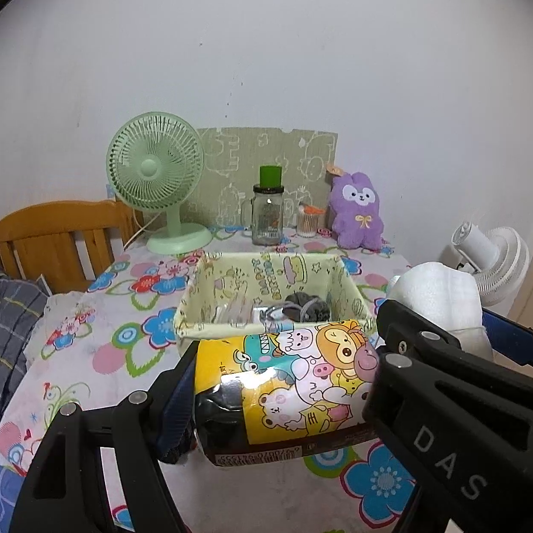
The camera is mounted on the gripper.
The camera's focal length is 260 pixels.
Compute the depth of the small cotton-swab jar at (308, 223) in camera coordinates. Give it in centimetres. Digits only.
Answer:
68.2
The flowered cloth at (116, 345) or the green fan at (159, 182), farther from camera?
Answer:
green fan
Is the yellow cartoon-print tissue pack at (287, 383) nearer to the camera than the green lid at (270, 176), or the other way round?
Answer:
yellow cartoon-print tissue pack
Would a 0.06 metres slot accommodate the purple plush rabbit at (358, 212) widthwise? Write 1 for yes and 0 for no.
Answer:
0
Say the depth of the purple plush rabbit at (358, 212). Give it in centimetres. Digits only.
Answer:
63.1
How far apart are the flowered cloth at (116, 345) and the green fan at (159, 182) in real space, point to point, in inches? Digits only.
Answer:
12.5
